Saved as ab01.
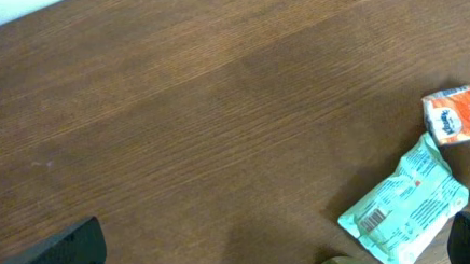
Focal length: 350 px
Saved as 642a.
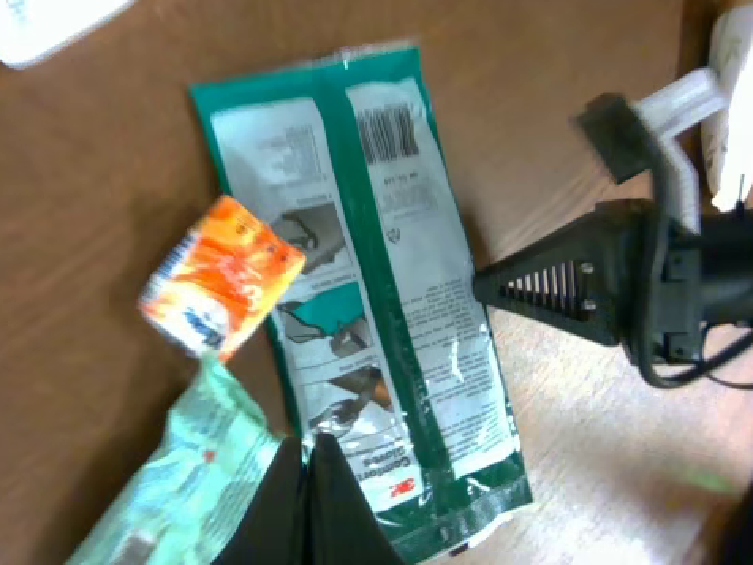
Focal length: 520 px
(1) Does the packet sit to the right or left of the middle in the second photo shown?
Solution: Left.
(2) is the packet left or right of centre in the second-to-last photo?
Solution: Right.
